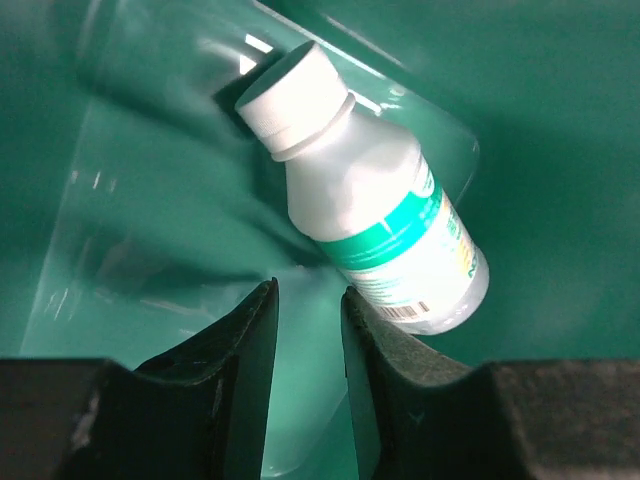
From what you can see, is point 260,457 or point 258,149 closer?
point 260,457

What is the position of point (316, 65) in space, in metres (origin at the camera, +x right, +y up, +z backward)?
(0.001, 0.045, -0.099)

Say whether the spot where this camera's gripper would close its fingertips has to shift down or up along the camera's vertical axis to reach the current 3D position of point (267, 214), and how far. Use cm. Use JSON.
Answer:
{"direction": "up", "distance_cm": 3.0}

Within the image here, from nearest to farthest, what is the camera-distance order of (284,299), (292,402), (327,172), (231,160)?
1. (327,172)
2. (231,160)
3. (284,299)
4. (292,402)

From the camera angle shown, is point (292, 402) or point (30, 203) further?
point (292, 402)

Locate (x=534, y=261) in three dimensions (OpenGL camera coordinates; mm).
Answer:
(74, -6, -130)

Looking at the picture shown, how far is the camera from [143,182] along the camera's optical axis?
0.436ft

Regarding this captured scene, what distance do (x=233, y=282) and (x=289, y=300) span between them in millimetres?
26

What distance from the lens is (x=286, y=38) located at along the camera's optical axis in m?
0.13

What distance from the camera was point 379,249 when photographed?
11.3 centimetres

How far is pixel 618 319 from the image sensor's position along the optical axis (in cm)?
10.4

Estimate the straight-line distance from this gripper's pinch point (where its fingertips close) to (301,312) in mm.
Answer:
25

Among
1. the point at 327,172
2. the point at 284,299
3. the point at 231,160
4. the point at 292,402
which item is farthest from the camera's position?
the point at 292,402

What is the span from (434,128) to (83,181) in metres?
0.13

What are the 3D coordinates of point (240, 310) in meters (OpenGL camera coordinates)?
(-0.021, -0.019, -0.112)

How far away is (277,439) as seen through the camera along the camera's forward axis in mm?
201

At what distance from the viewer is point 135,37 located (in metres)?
0.12

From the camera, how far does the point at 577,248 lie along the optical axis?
119 mm

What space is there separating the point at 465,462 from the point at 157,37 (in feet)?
0.42

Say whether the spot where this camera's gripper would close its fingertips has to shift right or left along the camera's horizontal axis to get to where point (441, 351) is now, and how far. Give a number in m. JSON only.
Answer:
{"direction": "right", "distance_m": 0.052}

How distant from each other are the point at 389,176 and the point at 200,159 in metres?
0.07

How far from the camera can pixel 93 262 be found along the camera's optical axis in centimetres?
14.0

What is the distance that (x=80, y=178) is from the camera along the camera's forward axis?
0.13 m

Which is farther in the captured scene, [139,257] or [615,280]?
[139,257]

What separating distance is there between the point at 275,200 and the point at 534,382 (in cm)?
12.2

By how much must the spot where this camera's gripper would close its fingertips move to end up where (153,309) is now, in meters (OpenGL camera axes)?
(-0.061, -0.007, -0.004)

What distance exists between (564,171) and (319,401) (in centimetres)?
14.9
